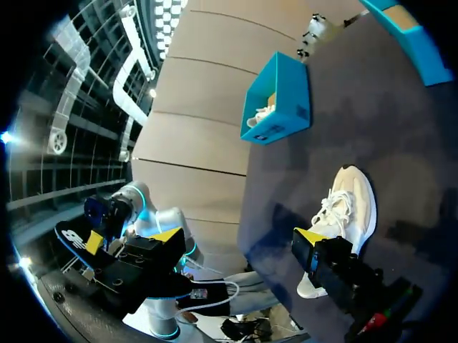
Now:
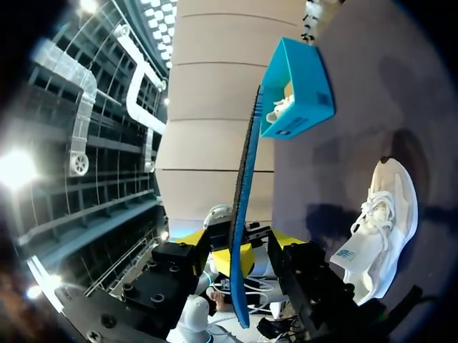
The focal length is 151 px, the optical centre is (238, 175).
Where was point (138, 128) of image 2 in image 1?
[119, 115]
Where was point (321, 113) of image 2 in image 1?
[298, 124]
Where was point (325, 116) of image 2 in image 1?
[301, 128]
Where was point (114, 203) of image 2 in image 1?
[85, 188]
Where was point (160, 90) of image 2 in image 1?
[148, 79]
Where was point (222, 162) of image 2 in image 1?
[197, 160]
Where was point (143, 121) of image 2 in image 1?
[126, 108]
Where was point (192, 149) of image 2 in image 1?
[171, 143]
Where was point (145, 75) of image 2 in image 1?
[137, 61]
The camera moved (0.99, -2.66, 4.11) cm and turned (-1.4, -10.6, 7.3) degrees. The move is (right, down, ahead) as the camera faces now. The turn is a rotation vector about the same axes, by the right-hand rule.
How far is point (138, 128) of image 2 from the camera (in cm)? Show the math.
Match in image 1: (119, 115)
Lens distortion: too large to triangulate
Estimated depth ≈ 582.8 cm
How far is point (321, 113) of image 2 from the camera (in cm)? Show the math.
Match in image 1: (298, 124)
Lens distortion: too large to triangulate
Estimated depth ≈ 36.4 cm
